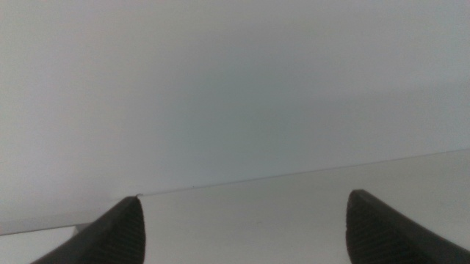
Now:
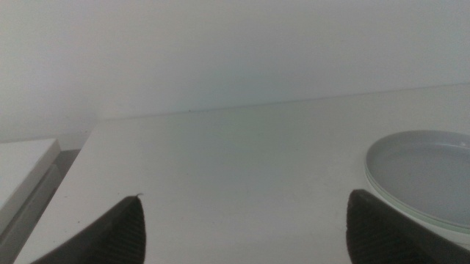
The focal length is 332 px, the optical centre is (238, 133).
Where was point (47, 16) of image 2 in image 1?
[66, 122]
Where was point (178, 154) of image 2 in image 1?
[192, 250]
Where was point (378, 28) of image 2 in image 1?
[368, 114]
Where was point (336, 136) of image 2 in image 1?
[330, 228]
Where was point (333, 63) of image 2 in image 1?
[327, 142]
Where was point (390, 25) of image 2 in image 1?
[379, 110]
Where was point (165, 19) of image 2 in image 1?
[174, 119]
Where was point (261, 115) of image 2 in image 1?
[263, 196]
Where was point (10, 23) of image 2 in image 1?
[32, 129]
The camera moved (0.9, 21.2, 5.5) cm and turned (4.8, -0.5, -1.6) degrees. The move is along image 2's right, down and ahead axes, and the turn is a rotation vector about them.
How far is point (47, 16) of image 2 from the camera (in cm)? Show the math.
In image 1: (66, 122)
Lens distortion: small
Corrected for the turn = (66, 122) rotated by (-4.8, 0.5, 1.6) degrees = (70, 145)
Shift in y = 145 - 16 = 129 px
Pixels from centre = 145 - 133 = 12 px
Depth = (focal length · move down - pixels from centre · move ahead) / shift = (332 · 21.2 - 12 · 5.5) / 129 = (7038.4 - 66) / 129 = 6972.4 / 129 = 54.0 cm
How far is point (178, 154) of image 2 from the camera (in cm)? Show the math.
In image 1: (192, 250)
Lens distortion: small
Corrected for the turn = (192, 250) rotated by (-4.8, 0.5, 1.6) degrees = (190, 281)
Shift in y = 281 - 154 = 127 px
Pixels from centre = 281 - 133 = 148 px
Depth = (focal length · move down - pixels from centre · move ahead) / shift = (332 · 21.2 - 148 · 5.5) / 127 = (7038.4 - 814) / 127 = 6224.4 / 127 = 49.0 cm
